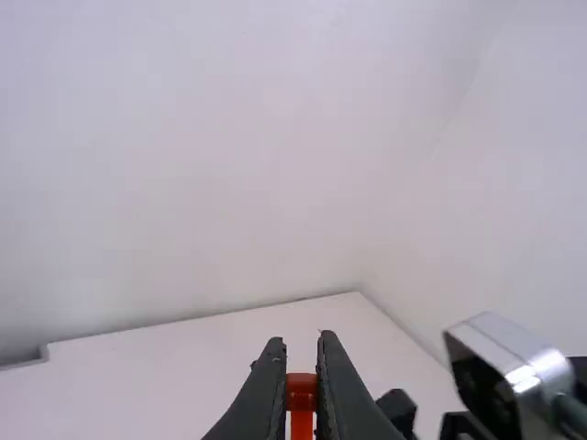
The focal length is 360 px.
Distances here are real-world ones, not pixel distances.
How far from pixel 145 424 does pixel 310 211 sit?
0.46 m

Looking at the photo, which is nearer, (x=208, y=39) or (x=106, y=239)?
(x=208, y=39)

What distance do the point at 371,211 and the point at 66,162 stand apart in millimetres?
655

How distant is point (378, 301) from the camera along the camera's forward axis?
1016 mm

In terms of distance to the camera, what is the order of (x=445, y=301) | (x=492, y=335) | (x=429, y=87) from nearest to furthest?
(x=492, y=335)
(x=429, y=87)
(x=445, y=301)

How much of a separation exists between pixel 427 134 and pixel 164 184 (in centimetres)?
64.4

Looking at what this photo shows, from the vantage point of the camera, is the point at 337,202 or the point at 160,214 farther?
the point at 337,202

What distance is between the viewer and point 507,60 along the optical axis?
798mm

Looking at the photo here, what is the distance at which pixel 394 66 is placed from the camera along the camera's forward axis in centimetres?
67.5

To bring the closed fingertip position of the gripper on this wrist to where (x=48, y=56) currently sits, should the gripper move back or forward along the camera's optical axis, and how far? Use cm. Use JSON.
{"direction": "forward", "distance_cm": 26.2}

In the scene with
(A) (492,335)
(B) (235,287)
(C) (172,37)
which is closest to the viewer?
(A) (492,335)

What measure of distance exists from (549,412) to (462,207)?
0.80 m

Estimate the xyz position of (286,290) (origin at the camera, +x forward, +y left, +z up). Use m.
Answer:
(0.832, 0.034, -0.154)

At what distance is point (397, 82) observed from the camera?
703 mm

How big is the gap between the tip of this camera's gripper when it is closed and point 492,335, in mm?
91

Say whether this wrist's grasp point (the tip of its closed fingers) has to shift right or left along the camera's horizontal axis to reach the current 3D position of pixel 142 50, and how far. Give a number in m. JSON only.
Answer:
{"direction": "left", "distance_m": 0.181}

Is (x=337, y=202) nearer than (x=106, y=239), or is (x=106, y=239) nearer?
(x=106, y=239)

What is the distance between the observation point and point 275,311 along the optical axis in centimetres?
79.5

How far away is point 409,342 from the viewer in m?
0.92

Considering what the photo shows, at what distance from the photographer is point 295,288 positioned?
0.85 meters

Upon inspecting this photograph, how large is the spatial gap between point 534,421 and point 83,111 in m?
0.47

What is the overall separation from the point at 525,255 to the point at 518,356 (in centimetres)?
75.6

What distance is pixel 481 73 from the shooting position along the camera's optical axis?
0.83 meters

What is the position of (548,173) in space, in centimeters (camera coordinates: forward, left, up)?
(74.2, -51.6, 10.4)

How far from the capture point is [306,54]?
1.768ft

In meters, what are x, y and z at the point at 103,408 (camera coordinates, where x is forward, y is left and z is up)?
(0.449, 0.251, -0.234)

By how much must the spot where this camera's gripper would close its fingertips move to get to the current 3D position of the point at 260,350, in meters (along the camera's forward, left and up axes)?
(0.567, 0.077, -0.201)
